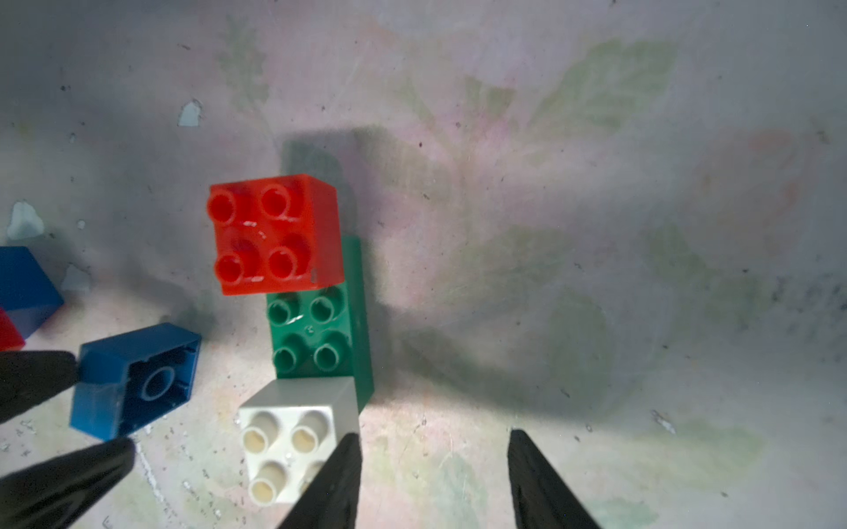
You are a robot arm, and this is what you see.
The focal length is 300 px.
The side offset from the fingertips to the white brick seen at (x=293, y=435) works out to 4 centimeters left.
